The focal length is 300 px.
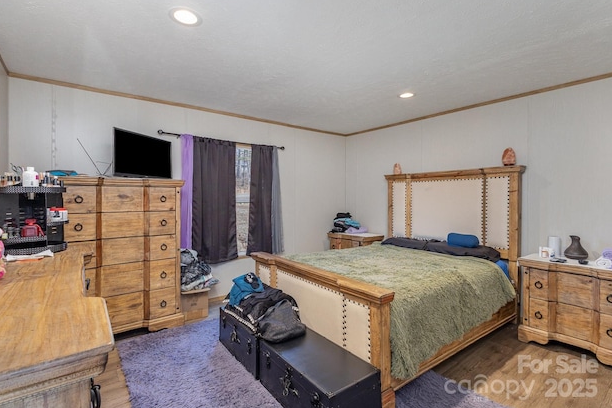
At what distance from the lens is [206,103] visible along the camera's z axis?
141 inches

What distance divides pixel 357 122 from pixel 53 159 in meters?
3.70

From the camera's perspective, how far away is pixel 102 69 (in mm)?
2607

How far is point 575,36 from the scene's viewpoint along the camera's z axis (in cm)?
212

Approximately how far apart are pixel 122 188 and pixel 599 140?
453cm

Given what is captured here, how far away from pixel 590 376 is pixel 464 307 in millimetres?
1072

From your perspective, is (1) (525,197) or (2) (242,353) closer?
(2) (242,353)

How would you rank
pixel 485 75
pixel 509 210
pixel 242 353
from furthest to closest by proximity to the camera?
1. pixel 509 210
2. pixel 485 75
3. pixel 242 353

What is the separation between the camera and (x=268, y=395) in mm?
2049

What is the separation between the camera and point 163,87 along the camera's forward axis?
305 centimetres

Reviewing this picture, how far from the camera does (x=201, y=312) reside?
11.0ft

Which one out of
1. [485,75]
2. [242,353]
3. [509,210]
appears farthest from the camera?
[509,210]

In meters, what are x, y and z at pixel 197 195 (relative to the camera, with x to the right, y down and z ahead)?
(-1.36, -0.11, 3.72)

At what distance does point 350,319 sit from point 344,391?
19.8 inches

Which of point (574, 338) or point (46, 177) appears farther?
point (574, 338)

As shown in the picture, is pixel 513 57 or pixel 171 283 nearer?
pixel 513 57

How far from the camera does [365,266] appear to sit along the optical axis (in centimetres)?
285

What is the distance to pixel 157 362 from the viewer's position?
246 cm

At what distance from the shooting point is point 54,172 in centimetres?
260

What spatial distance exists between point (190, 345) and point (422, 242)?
2.83 metres

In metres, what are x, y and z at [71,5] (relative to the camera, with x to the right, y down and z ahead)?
(-1.40, -1.18, 1.75)

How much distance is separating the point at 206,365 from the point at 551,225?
3.58 m

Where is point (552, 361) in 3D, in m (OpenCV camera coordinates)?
(2.08, 1.33, 2.58)
